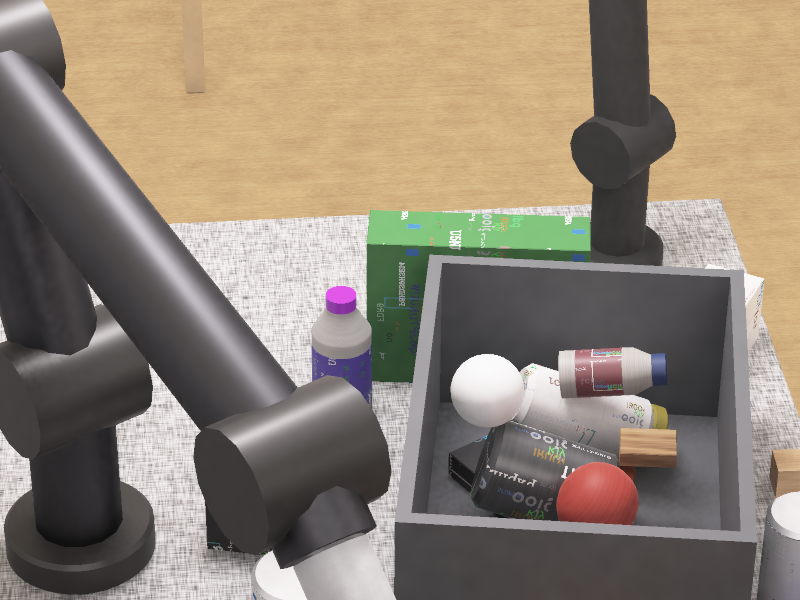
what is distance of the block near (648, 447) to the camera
7.7 feet
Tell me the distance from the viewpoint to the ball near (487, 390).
7.5 feet
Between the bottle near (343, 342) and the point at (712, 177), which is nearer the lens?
the bottle near (343, 342)
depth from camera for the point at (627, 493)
7.4 feet
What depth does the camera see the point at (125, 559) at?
7.6 feet
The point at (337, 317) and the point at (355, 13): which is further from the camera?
the point at (355, 13)
